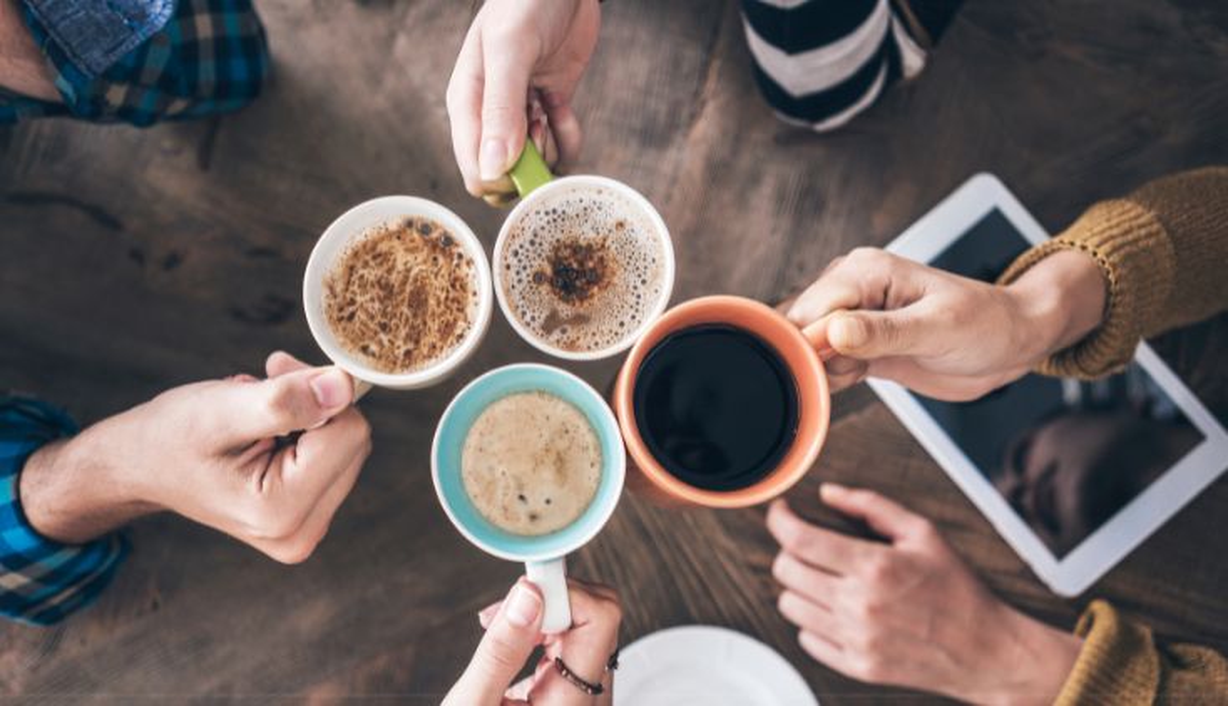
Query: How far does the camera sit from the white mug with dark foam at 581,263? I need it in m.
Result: About 0.471 m.
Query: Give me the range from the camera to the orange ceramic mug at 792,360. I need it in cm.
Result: About 45.1 cm.
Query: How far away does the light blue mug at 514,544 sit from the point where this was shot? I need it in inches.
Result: About 17.7 in.
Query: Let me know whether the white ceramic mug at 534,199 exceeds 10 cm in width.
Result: No.
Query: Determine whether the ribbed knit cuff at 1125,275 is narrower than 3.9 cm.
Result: No.
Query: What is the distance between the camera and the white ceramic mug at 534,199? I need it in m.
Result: About 0.451 m.
